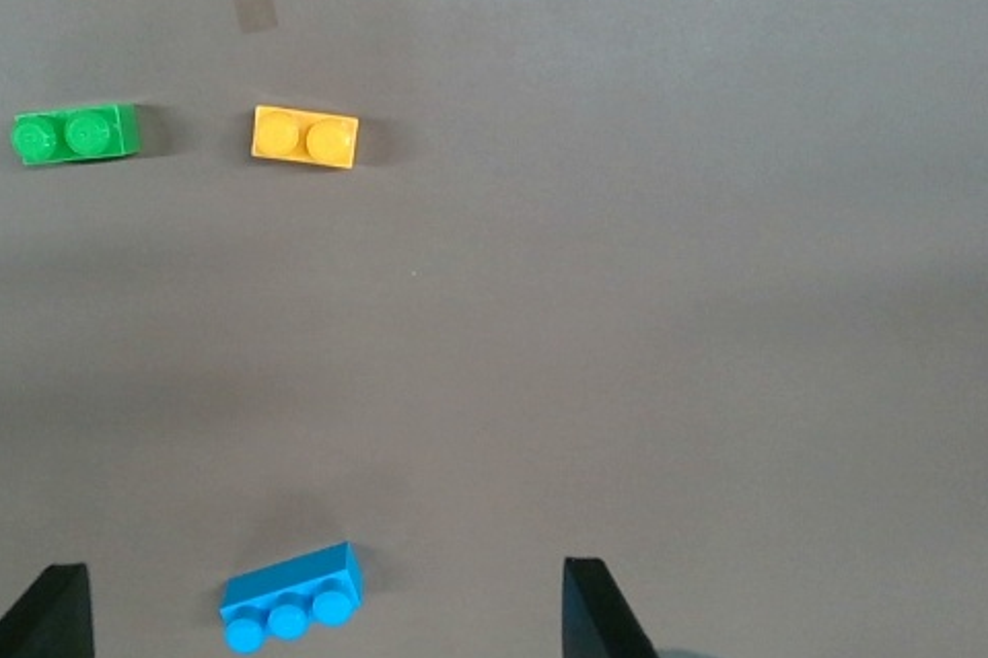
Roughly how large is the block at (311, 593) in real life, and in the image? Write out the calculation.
True size ~ 10.0 cm
Endpoints: (222, 622), (362, 577)
Apparent size = sqrt((362 - 222)**2 + (622 - 577)**2) = 147 px
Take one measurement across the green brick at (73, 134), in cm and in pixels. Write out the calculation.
True size ~ 7.3 cm
Endpoints: (11, 140), (136, 128)
Apparent size = sqrt((136 - 11)**2 + (140 - 128)**2) = 126 px
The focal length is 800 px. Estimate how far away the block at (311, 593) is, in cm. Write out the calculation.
Depth = focal length * true size / apparent size = 800 * 10.0 / 147 = 54.4 cm
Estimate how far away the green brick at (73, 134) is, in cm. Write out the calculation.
Depth = focal length * true size / apparent size = 800 * 7.3 / 126 = 46.3 cm
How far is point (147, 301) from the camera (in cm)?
54.7
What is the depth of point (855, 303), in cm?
55.8
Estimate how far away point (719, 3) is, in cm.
51.3
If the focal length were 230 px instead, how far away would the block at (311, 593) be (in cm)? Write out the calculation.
Depth = focal length * true size / apparent size = 230 * 10.0 / 147 = 15.6 cm
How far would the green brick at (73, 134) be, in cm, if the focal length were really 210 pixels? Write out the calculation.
Depth = focal length * true size / apparent size = 210 * 7.3 / 126 = 12.2 cm
